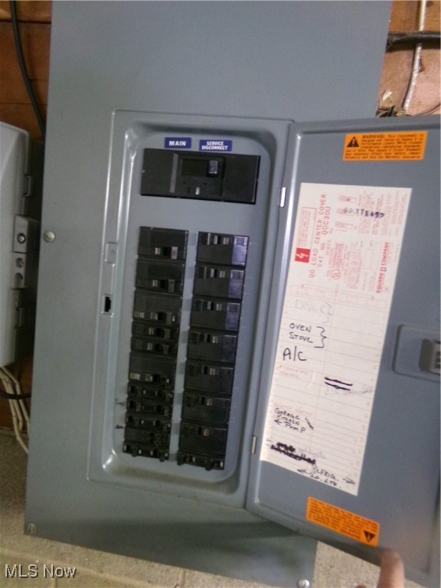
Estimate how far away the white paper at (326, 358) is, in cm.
42.9
